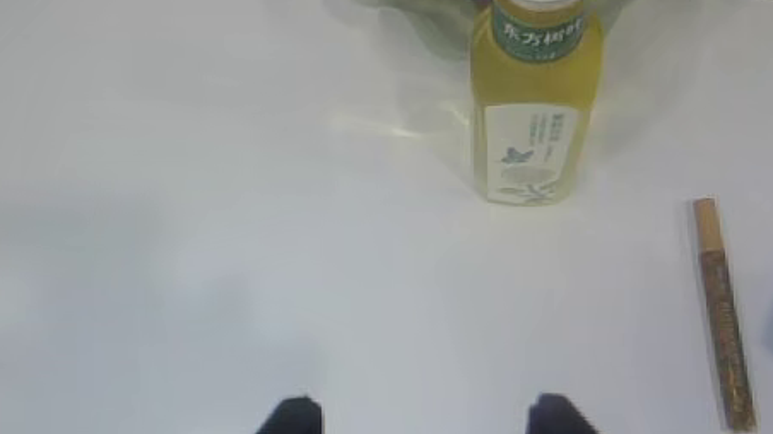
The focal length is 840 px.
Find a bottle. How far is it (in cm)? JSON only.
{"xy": [536, 48], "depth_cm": 35.6}
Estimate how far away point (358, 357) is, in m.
0.473
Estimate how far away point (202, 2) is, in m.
0.568
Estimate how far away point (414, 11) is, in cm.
53.9
